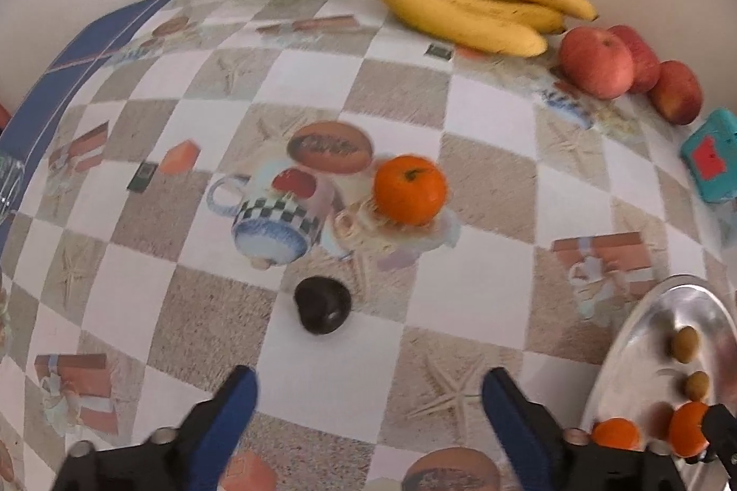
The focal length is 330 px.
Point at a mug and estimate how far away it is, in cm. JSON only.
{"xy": [285, 205], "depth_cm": 17.5}
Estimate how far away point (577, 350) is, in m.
0.156
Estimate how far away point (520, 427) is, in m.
0.072
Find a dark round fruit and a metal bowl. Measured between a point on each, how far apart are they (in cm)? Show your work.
Dark round fruit: pixel (323, 301), depth ≈ 14.4 cm
Metal bowl: pixel (633, 395), depth ≈ 14.7 cm
Offset across the image ≈ 20.1 cm
Depth offset = 14.7 − 14.4 = 0.3 cm
Straight-line distance = √(offset across the image² + depth offset²) = √(20.1² + 0.3²) = 20.1 cm
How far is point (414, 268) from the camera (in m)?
0.167
